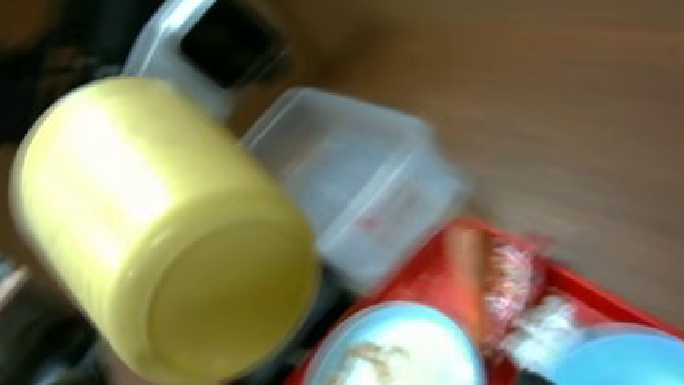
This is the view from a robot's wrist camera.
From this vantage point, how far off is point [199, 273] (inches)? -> 5 in
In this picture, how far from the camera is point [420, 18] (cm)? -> 86 cm
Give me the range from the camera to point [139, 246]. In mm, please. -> 126 mm
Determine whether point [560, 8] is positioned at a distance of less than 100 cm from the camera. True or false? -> true
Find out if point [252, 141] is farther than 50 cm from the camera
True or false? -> true
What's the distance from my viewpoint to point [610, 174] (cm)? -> 50 cm
